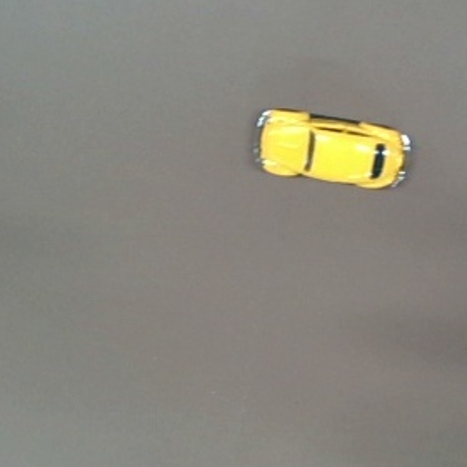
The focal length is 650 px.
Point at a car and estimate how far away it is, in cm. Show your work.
Position in the image: (297, 142)
Edge pixels: (255, 138), (407, 159)
Size in pixels = sqrt((407 - 255)^2 + (159 - 138)^2) = 153 px
Actual size: about 11.3 cm
Depth = focal length * actual size / size in pixels = 650 * 11.3 / 153 = 48.0 cm
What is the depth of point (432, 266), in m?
0.522
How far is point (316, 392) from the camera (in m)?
0.565
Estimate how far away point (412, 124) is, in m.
0.484
